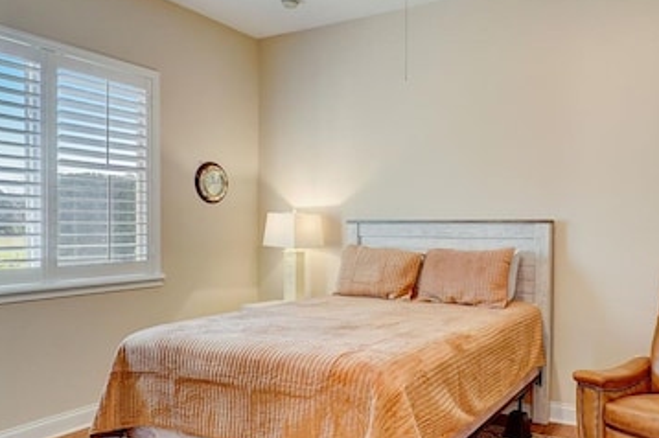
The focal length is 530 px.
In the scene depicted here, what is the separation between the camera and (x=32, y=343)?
11.1 ft

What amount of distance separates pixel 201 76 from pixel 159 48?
0.42 metres

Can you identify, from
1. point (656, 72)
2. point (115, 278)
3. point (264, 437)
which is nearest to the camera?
point (264, 437)

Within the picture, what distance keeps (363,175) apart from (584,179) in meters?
1.74

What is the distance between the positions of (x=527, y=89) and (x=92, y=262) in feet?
10.3

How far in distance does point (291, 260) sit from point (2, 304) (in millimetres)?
1898

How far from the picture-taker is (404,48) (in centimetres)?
408

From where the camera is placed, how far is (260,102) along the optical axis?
4978 mm

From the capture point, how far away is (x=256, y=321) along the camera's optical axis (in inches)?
108

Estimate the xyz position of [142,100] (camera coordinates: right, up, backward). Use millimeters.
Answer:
(-1313, 853, -4044)

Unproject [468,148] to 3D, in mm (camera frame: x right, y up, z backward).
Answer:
(1029, 517, -3752)

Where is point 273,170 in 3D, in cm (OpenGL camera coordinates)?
(-48, 44, -490)

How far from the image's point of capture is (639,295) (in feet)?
9.98

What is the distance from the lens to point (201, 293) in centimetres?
447

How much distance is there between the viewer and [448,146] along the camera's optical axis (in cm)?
385

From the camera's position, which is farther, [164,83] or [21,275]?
[164,83]

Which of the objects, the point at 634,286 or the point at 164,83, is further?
the point at 164,83

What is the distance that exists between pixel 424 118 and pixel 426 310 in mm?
1590

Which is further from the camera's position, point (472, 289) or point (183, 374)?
point (472, 289)

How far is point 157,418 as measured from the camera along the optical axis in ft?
7.89

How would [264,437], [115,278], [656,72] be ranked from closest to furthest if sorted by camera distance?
[264,437] → [656,72] → [115,278]

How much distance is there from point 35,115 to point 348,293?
7.25ft

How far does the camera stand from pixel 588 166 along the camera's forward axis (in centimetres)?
324
